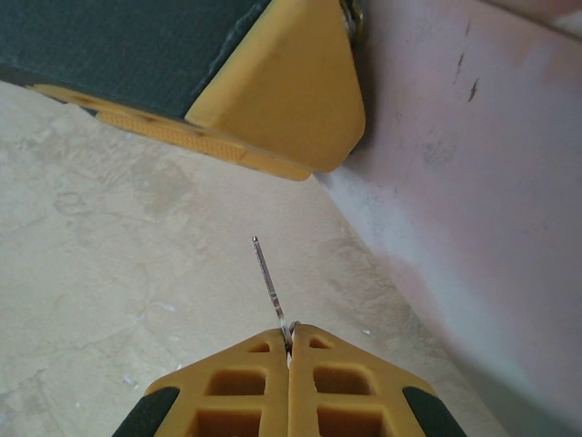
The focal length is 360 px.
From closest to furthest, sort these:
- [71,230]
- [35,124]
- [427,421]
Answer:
1. [427,421]
2. [71,230]
3. [35,124]

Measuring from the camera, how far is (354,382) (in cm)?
7.3

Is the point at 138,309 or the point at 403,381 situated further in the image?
the point at 138,309

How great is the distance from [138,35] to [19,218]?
33.2 cm

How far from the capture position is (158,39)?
0.203ft

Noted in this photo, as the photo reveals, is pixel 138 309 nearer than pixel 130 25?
No

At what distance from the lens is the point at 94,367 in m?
0.224

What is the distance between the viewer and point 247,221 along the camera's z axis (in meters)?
0.236

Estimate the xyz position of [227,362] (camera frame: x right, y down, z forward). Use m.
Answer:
(-0.013, 0.030, 0.073)

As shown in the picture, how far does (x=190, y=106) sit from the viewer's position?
0.207 feet

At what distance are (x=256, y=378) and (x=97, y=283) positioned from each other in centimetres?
22.3

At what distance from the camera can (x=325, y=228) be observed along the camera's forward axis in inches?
8.52

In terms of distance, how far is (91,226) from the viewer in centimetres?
28.1

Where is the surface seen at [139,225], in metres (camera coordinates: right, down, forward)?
(-0.111, 0.007, 0.265)

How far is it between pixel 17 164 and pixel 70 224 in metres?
0.127

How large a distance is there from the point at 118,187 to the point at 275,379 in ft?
0.880

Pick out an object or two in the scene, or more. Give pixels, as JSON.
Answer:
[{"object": "key", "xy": [268, 278]}]

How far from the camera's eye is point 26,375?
0.237m
